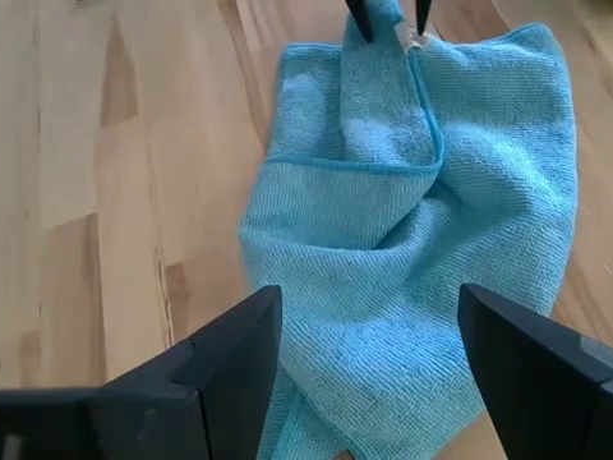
closer to camera (the point at 505,211 vs the point at 308,174):
The point at 505,211.
closer to camera (the point at 350,441 vs the point at 465,308):
The point at 465,308.
closer to camera (the point at 207,367 vs the point at 143,152):
The point at 207,367.
the point at 9,138 distance from viewpoint:
35 cm.
